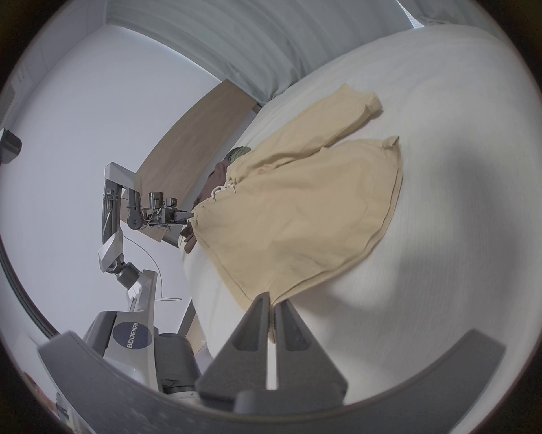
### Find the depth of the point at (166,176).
Roughly 86.7 cm from the viewpoint.

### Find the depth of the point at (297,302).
Roughly 13.0 cm from the viewpoint.

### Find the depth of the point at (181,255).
Roughly 64.2 cm from the viewpoint.

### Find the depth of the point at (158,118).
Roughly 82.3 cm from the viewpoint.

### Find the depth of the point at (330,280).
Roughly 11.9 cm from the viewpoint.

